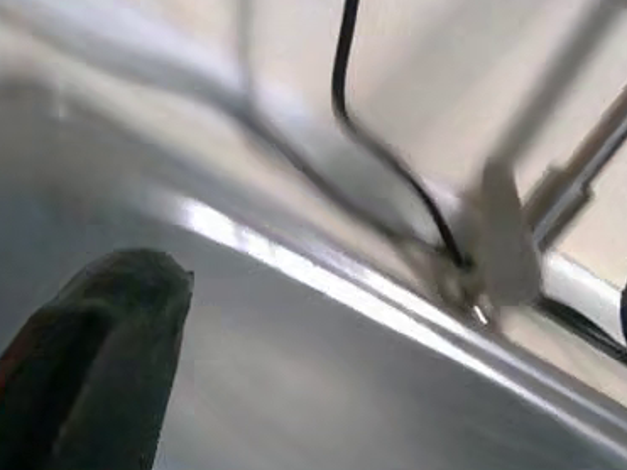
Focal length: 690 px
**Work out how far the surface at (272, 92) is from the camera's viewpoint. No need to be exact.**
about 388 mm

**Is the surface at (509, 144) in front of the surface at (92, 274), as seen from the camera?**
no

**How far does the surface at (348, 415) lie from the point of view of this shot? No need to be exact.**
about 338 mm

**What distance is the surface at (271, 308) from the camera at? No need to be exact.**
about 320 mm

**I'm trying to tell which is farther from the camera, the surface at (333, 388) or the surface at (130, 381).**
the surface at (333, 388)

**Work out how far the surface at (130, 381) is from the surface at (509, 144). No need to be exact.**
about 341 mm

